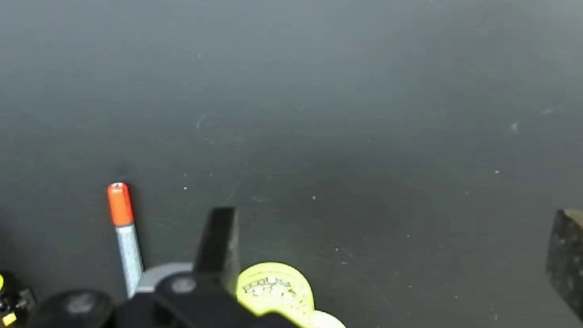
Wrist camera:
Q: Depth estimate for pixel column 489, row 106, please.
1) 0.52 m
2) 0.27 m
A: 1
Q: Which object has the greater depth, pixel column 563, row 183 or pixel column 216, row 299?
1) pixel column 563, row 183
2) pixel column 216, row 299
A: 1
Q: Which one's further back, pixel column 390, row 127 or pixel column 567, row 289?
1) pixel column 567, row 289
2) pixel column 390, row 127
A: 2
